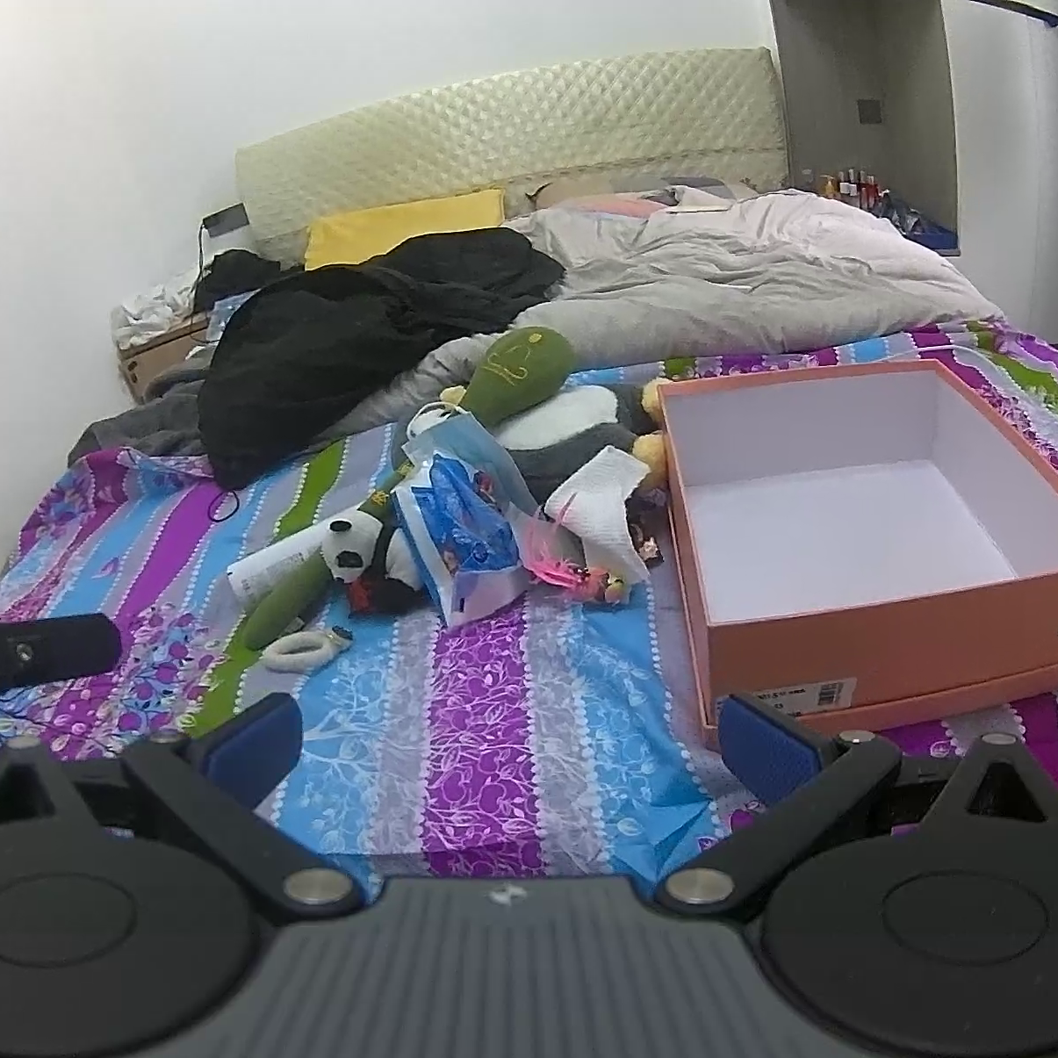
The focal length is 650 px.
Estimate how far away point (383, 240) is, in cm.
180.1
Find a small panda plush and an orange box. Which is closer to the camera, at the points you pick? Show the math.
Small panda plush: pixel (366, 552), depth ≈ 57.2 cm
Orange box: pixel (883, 557), depth ≈ 51.3 cm
Compare the depths: 51.3 < 57.2
Closer to the camera: orange box
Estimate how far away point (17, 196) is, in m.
1.285
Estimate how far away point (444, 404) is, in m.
0.696
